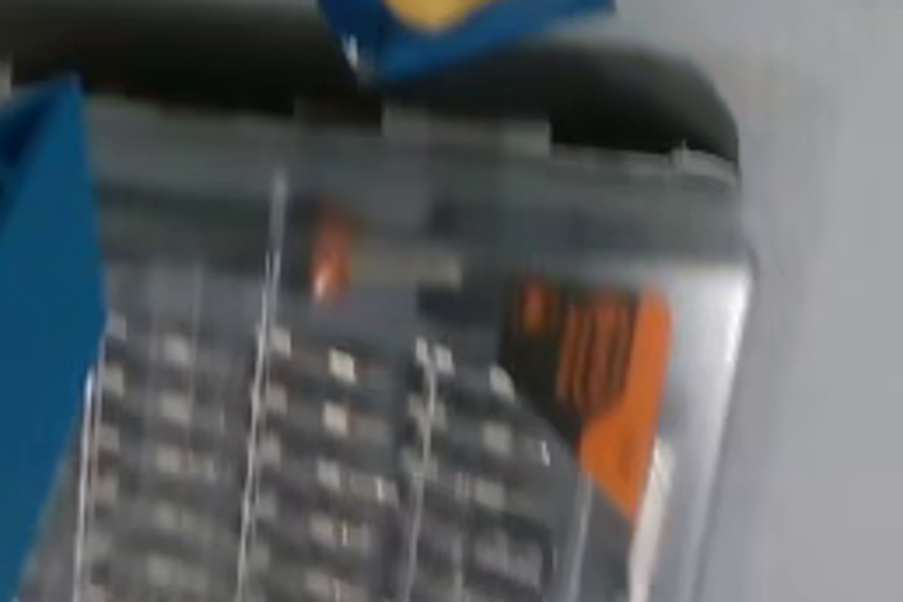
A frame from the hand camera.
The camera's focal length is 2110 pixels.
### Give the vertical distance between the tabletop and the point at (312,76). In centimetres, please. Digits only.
0

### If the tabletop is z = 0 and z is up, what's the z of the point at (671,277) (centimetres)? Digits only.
2

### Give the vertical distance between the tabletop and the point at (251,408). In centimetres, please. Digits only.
2

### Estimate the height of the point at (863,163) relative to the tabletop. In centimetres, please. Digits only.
0

